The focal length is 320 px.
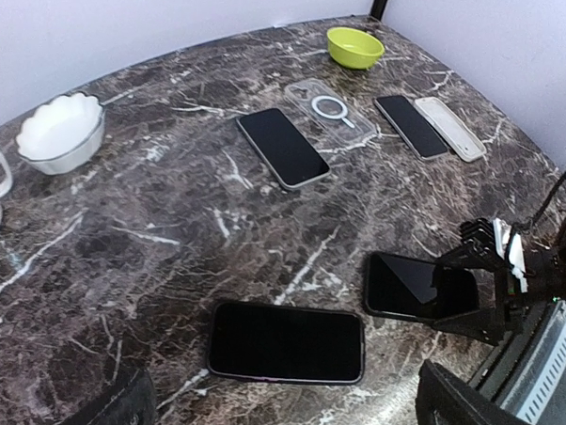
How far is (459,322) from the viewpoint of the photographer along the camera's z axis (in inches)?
11.08

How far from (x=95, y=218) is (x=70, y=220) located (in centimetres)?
3.6

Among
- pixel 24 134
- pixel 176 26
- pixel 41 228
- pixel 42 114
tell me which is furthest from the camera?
pixel 176 26

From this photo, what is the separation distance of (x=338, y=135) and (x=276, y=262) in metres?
0.224

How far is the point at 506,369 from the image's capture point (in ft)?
0.972

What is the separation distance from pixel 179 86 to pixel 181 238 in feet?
0.929

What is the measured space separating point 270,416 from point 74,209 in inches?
12.70

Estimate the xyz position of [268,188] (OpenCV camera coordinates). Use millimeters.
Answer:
(-18, -29, 393)

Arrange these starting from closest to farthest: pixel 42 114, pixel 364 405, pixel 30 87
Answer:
pixel 364 405, pixel 42 114, pixel 30 87

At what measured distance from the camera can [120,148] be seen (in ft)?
1.314

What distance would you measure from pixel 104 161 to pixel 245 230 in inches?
8.62

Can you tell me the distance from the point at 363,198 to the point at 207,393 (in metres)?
0.290

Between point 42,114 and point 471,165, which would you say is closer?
point 42,114

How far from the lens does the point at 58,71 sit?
0.443 meters

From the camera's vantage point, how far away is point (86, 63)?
472 millimetres

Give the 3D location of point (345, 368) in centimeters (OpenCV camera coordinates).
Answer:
(6.0, 14.7, 27.8)

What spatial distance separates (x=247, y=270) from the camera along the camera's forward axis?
0.332m

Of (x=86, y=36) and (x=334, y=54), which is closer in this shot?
(x=86, y=36)

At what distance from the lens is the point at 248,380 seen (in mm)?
264

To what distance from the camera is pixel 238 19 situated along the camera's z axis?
1.991 feet

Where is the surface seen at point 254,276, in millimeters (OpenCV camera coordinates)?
(-30, 67, 330)

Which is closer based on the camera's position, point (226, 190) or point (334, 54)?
point (226, 190)

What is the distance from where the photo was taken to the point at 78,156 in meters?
0.355
